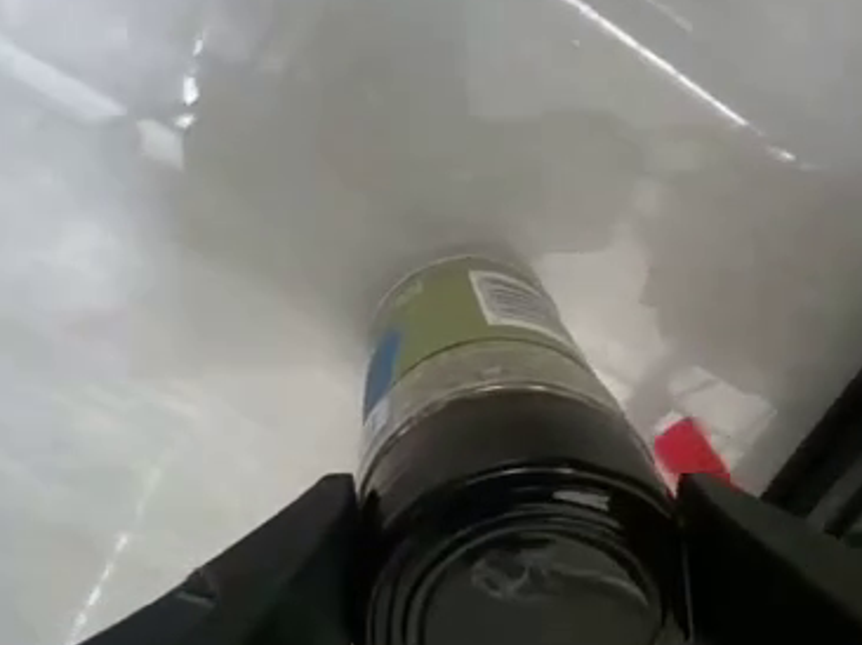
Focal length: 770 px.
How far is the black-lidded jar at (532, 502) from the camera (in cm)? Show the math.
Actual size: about 3.7 cm
Edges: (363, 502), (670, 502)
Size in the image = 670 - 363 = 307 px
Distance = focal length * actual size / size in the image = 770 * 3.7 / 307 = 9.3 cm
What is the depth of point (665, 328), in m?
0.197
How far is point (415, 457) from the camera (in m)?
0.096
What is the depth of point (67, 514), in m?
0.202
